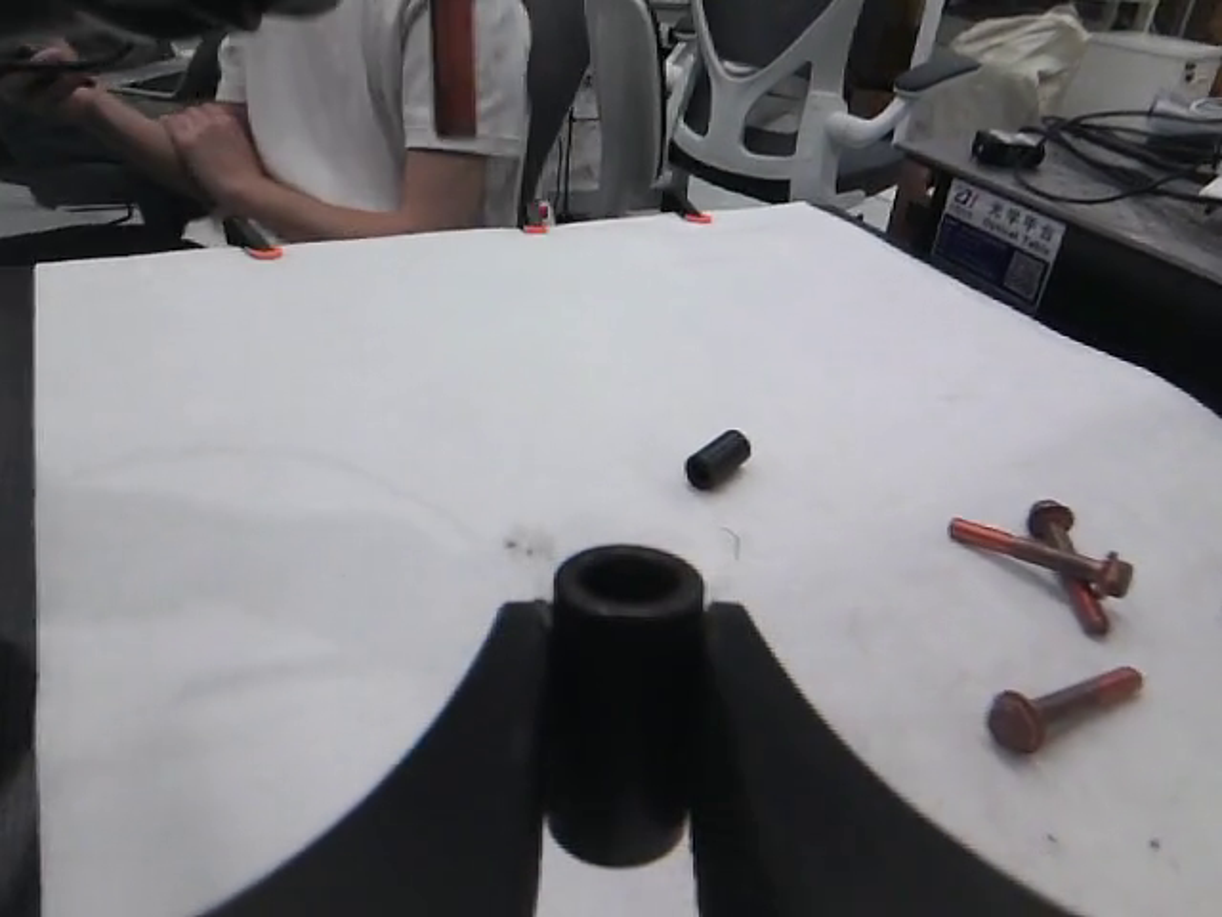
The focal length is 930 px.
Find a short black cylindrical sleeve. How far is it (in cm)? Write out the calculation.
Location: (621, 696)
Endpoints: (613, 867), (633, 544)
Span in pixels = sqrt((633 - 613)^2 + (867 - 544)^2) = 324 px
Actual span ≈ 3.8 cm
Depth = focal length * actual span / span in pixels = 930 * 3.8 / 324 = 10.9 cm
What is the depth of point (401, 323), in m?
0.55
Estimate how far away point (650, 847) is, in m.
0.11
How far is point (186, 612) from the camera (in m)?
0.34
